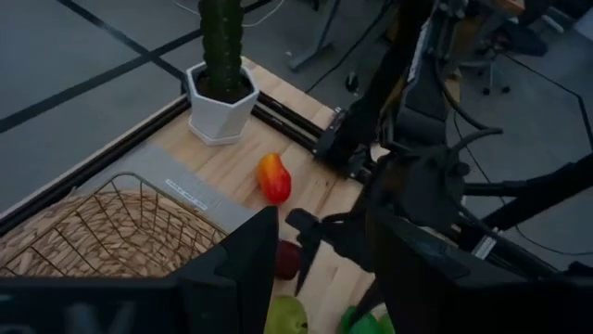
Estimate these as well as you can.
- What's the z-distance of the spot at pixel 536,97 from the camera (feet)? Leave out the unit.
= 12.0
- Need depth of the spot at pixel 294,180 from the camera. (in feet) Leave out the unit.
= 2.3
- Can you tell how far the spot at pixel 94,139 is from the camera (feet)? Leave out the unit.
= 4.9
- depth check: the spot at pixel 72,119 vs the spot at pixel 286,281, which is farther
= spot at pixel 72,119
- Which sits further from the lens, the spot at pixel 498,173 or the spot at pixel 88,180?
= spot at pixel 498,173
